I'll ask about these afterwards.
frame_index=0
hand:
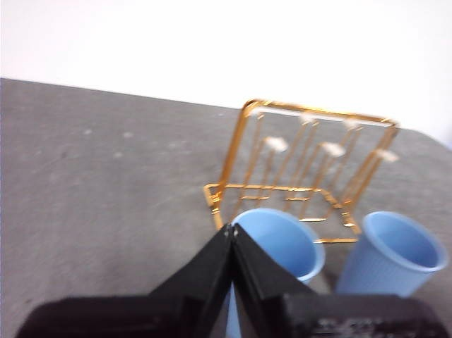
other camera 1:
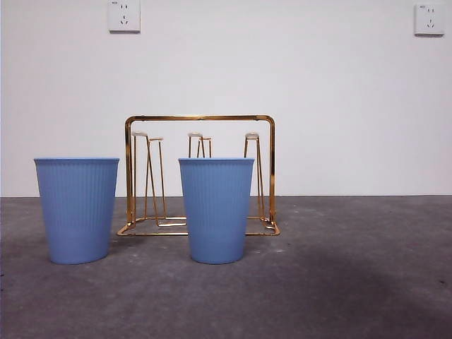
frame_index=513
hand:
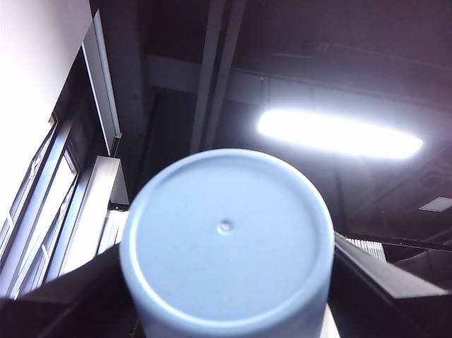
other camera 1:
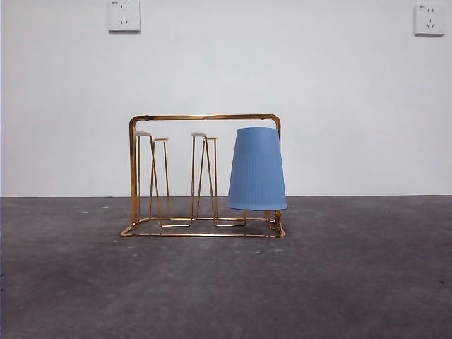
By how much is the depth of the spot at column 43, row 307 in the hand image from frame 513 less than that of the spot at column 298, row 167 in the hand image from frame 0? 56.5 cm
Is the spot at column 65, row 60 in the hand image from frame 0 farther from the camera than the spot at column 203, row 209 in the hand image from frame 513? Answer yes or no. yes
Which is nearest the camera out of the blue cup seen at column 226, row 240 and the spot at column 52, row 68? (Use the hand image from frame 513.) the blue cup seen at column 226, row 240
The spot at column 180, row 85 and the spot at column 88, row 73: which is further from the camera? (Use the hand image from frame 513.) the spot at column 180, row 85
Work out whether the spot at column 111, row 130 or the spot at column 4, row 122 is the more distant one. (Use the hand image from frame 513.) the spot at column 111, row 130
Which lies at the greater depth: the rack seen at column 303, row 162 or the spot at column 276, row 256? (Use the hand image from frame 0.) the rack seen at column 303, row 162
